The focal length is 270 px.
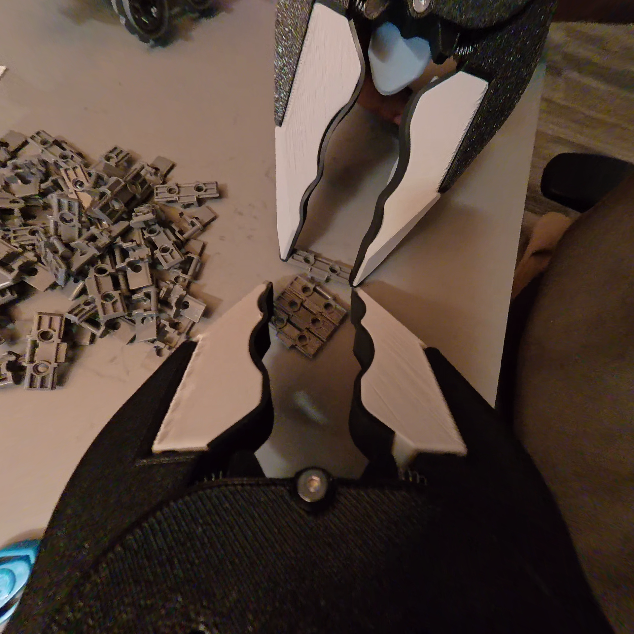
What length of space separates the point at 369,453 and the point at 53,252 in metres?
0.180

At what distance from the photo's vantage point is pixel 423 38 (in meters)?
0.110

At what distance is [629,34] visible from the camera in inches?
60.44

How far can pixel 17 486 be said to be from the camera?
12.3 centimetres

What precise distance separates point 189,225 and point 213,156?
5.8cm

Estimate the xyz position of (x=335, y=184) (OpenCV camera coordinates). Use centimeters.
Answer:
(1.3, -9.3, 18.6)

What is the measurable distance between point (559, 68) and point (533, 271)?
1.964m

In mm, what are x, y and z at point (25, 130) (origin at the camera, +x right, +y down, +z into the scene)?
(-191, -122, 174)

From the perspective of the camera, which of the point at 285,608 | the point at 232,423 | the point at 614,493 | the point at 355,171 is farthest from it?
the point at 355,171

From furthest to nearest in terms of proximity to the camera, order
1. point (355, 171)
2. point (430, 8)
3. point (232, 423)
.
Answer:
point (355, 171), point (430, 8), point (232, 423)

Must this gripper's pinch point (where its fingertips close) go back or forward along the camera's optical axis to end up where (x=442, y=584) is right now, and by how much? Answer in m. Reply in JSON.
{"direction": "back", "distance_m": 0.112}

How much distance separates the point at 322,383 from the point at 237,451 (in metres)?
0.090

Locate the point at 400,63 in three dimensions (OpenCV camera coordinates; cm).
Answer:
(3.7, -11.4, 12.0)

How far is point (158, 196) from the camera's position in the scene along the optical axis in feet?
0.535

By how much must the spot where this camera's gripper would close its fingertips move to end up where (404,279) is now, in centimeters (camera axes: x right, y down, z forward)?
(5.6, -1.0, 1.9)

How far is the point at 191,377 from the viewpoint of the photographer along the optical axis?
8.1cm

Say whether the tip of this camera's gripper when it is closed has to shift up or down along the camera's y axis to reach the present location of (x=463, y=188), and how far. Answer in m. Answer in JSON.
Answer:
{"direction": "up", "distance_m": 0.080}

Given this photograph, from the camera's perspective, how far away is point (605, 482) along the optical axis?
12.7 cm

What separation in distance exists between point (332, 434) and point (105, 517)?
10.6cm

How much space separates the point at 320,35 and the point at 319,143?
0.034 meters

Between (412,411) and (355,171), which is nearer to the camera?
(412,411)

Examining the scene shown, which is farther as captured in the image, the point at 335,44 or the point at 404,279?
the point at 404,279

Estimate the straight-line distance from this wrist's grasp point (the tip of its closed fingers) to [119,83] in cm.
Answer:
21.3

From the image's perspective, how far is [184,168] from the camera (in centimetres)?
17.8

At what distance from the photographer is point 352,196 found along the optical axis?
7.28 inches

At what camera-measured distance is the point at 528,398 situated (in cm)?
16.3

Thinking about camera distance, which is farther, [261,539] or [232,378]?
[232,378]
